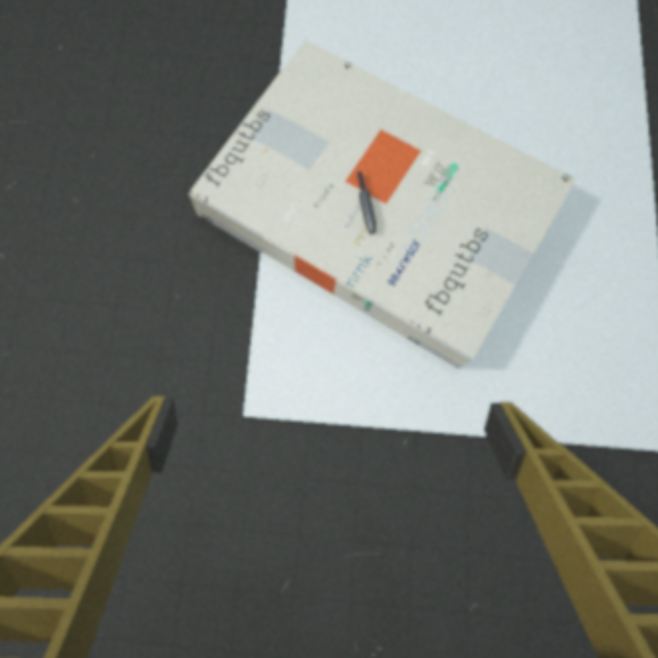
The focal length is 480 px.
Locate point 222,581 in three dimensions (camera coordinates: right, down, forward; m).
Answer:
(-0.060, 0.142, 0.256)

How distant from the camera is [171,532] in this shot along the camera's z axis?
0.262 meters

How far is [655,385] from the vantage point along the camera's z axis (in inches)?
11.91

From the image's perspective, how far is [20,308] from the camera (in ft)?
0.959

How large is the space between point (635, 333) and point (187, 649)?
1.045 feet

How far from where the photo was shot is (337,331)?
29.9 centimetres

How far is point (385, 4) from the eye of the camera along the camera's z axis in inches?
14.59

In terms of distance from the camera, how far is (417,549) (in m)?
0.269

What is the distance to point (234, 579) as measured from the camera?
0.257m

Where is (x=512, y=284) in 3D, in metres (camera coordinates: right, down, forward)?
(0.103, -0.023, 0.288)

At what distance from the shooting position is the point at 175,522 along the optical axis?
0.864ft

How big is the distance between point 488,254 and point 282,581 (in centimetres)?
22.0
